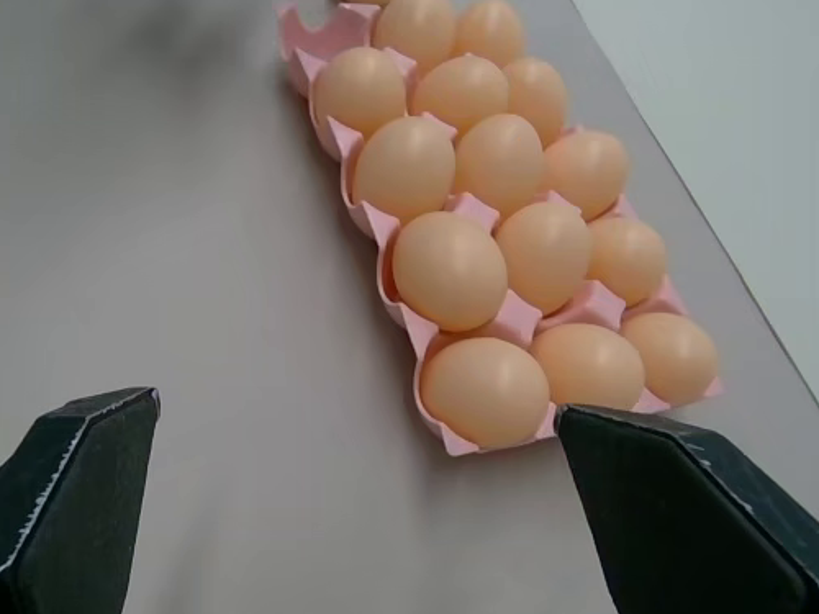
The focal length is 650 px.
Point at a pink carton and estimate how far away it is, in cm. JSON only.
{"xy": [308, 49], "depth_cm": 30.9}
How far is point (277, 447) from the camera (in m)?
0.238
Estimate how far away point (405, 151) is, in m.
0.251
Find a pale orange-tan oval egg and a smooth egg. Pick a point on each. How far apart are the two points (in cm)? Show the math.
Pale orange-tan oval egg: at (678, 352), depth: about 25.5 cm
Smooth egg: at (449, 270), depth: about 23.5 cm
Difference in the image plane: about 10.0 cm
Depth difference = 25.5 - 23.5 = 2.0 cm
Distance = sqrt(difference in the image plane^2 + depth difference^2) = sqrt(10.0^2 + 2.0^2) = 10.2 cm
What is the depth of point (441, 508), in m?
0.245
